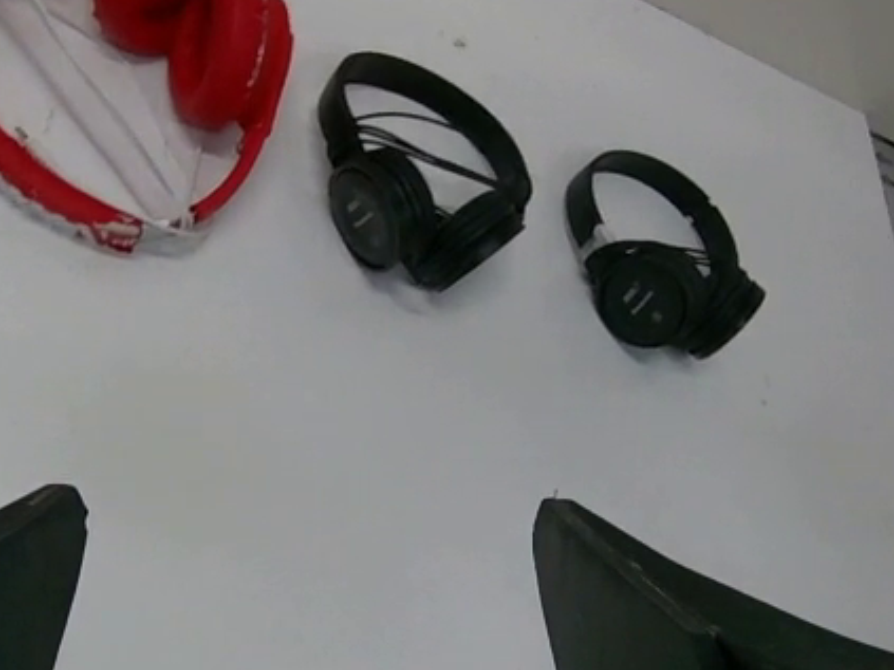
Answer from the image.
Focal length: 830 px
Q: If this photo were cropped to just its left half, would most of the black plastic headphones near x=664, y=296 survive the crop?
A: No
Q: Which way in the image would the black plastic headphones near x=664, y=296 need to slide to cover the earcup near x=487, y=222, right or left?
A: Left
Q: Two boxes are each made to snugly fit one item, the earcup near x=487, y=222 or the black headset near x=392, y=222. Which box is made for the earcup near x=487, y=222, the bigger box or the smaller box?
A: The smaller box
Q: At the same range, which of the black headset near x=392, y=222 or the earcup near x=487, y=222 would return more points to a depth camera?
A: The black headset
